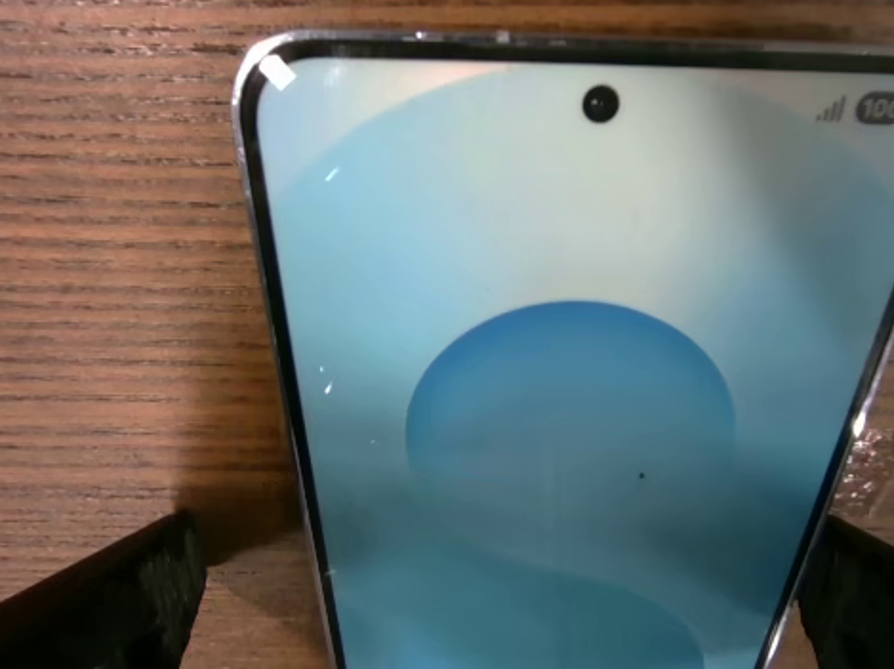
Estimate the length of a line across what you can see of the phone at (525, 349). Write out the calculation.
Actual size ≈ 7.1 cm
Endpoints: (277, 349), (885, 349)
Apparent size = 885 - 277 = 608 px
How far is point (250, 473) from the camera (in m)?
0.090
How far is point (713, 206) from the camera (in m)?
0.063
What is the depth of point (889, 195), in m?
0.063
